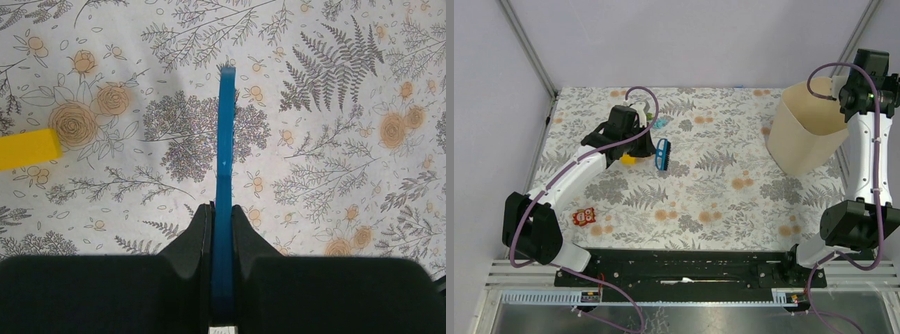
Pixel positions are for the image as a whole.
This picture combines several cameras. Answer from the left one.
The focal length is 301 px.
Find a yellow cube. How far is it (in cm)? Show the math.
Location: (18, 149)
Endpoints: (17, 133), (23, 166)
Span in the image = √((23 − 17)² + (166 − 133)²) = 34 px
Real span ≈ 2.6 cm
Distance = focal length × real span ÷ span in the image = 301 × 2.6 ÷ 34 = 23.0 cm
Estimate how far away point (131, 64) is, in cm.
27.4
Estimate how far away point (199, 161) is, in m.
0.303
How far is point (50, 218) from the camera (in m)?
0.264
